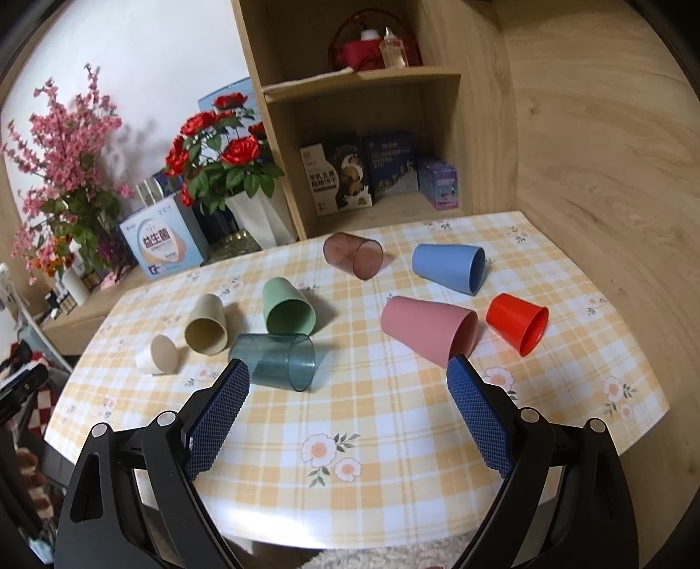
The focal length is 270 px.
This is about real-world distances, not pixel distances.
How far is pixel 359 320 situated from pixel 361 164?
521 mm

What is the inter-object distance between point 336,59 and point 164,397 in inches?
34.86

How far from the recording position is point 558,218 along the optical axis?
404 mm

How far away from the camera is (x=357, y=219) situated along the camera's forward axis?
29.22 inches

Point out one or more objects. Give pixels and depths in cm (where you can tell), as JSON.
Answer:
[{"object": "wood wall", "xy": [604, 153]}, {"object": "teal cup", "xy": [274, 360], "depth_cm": 28.5}, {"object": "pink cup", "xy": [429, 328], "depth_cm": 27.8}, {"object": "red cup", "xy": [517, 323], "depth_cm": 26.2}]

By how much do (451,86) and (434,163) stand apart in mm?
252

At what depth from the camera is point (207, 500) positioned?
0.206m

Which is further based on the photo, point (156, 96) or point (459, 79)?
point (156, 96)

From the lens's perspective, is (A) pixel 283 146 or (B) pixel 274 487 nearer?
(B) pixel 274 487

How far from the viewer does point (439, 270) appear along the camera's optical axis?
386mm

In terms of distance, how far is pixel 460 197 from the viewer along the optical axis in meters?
0.641

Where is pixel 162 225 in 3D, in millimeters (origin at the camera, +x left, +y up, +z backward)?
(563, 200, -676)

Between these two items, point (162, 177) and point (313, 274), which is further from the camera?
point (162, 177)

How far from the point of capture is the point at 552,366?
25.0 cm

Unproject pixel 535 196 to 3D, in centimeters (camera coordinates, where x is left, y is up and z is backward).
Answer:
(-42.4, 21.0, -46.7)

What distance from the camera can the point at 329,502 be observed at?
0.659 ft

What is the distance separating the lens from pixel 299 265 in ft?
1.839

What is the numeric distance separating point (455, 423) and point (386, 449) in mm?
76
